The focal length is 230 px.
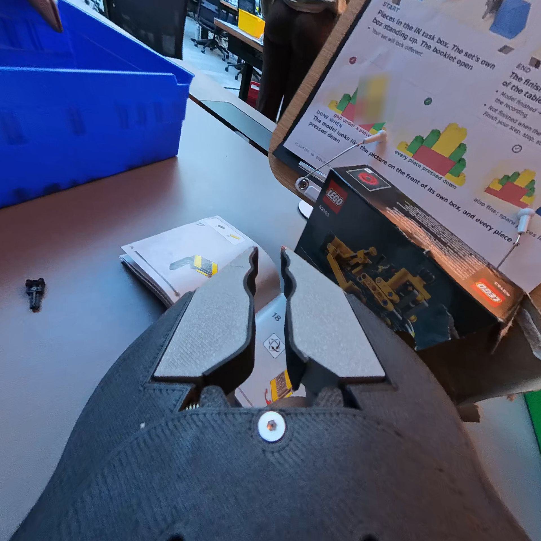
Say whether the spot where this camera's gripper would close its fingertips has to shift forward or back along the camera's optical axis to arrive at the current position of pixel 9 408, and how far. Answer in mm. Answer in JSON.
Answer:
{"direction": "back", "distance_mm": 29}

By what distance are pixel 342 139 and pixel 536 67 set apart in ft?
0.512

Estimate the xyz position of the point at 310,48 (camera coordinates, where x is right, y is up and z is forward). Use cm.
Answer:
(20.9, 115.5, 118.3)

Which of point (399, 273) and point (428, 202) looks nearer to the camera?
point (399, 273)

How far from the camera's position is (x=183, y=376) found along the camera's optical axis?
0.063 meters

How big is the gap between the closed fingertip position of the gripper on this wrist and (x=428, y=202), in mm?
182

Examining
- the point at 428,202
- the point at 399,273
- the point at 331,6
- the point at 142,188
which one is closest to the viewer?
the point at 399,273

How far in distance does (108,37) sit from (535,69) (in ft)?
1.475

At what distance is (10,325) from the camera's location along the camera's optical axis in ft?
0.481

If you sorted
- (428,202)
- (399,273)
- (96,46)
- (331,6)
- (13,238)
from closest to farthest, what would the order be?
(399,273) → (13,238) → (428,202) → (96,46) → (331,6)

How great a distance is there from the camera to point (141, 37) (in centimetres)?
107.2

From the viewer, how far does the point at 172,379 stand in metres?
0.063

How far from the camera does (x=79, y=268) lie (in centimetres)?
18.5

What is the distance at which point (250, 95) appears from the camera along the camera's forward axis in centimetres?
245.1

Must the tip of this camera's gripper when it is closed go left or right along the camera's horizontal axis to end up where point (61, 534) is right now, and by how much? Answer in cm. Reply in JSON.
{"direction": "left", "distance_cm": 3.3}

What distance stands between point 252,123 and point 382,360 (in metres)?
0.603

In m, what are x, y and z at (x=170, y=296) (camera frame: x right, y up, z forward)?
(-0.070, -0.018, 0.159)

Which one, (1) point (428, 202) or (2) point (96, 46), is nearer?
(1) point (428, 202)

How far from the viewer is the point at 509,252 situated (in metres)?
0.196

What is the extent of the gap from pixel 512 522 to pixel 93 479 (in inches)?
3.03

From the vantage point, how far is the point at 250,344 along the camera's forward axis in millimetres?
74

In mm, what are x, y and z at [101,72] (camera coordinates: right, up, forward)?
(-140, 164, 188)

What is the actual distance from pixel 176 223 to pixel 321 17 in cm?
149.2

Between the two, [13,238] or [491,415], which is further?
[491,415]

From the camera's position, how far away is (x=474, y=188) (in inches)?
8.35

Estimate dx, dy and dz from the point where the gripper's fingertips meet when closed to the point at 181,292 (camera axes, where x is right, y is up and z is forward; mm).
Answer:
(-64, -30, 11)

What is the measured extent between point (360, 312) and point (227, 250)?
14.7 cm
